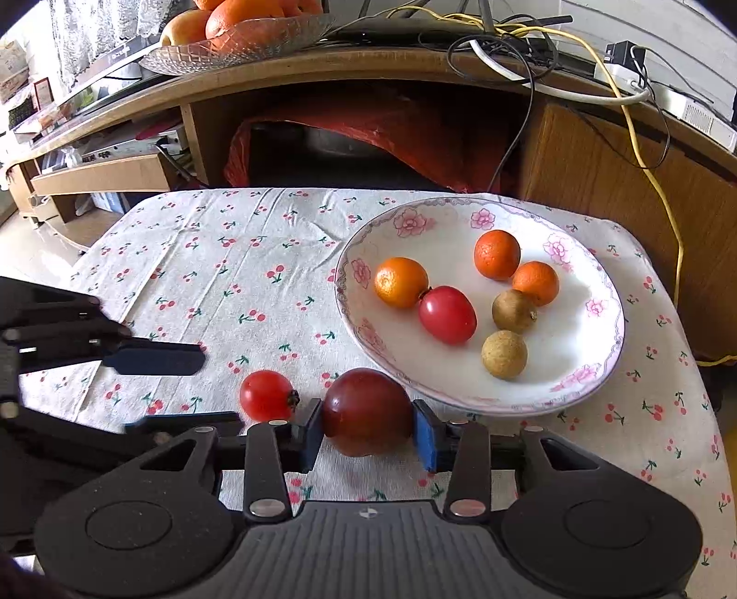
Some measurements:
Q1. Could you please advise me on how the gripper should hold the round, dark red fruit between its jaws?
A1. Hold it with gentle, even pressure from both sides so that its skin isn't bruised or split.

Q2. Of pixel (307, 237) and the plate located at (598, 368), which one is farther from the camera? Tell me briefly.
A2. The farther one is pixel (307, 237).

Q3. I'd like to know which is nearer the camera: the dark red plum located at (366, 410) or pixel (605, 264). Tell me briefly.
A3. The dark red plum located at (366, 410) is closer.

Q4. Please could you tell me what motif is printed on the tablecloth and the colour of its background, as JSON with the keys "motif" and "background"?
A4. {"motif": "small red cherries with green leaves", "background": "white"}

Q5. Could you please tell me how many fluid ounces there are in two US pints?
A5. Two US pints make 32 US fluid ounces, as each pint is 16.

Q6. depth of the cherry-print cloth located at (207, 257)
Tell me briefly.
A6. Approximately 0.256 m.

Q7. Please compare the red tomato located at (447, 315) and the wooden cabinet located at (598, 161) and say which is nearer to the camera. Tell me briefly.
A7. The closer one is the red tomato.

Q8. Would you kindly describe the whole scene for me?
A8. A black gripper is at work over a cloth-covered table, where a shallow dish holds several small round fruits or vegetables. Behind the table is a curved wooden piece of furniture with a glass bowl of orange fruit and some tangled cables on top. Another black mechanical arm reaches in from the left.

